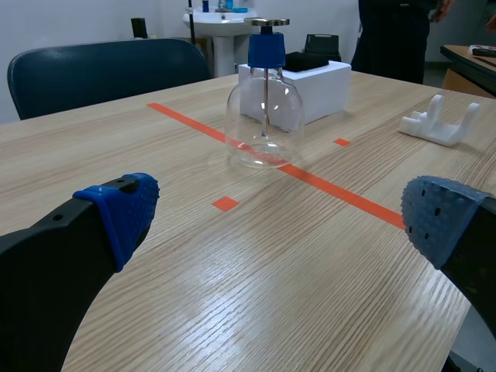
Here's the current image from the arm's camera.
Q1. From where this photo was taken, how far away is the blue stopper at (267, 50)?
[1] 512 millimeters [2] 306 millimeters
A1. 2

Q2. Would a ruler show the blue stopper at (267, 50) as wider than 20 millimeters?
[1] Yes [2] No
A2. 1

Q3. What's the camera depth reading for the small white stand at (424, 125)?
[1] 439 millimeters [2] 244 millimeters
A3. 1

